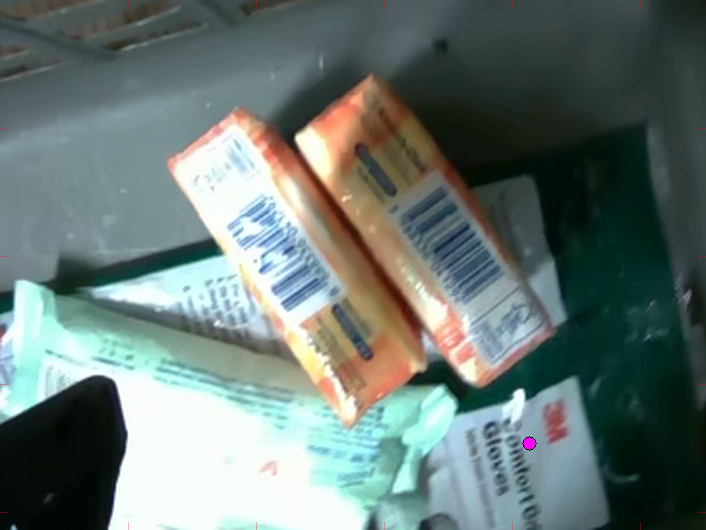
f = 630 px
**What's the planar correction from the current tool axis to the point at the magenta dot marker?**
4.2cm right, 9.6cm down

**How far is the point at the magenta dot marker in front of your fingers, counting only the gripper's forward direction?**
8.1cm

